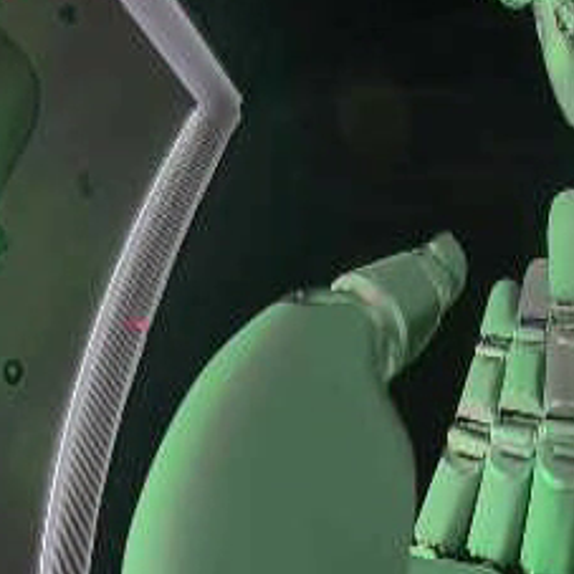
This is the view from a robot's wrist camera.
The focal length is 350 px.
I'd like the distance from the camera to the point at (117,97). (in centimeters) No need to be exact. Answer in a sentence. From the lens, the point at (117,97) is about 132 cm away.
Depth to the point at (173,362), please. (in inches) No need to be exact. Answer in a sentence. The distance from the camera to the point at (173,362) is 50 in.
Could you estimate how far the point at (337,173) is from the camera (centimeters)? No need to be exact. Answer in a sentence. In camera coordinates, the point at (337,173) has a depth of 113 cm.
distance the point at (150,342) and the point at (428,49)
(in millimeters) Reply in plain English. Straight-line distance, the point at (150,342) to the point at (428,49): 1399 mm.
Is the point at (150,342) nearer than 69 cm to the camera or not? no
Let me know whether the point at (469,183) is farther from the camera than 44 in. no
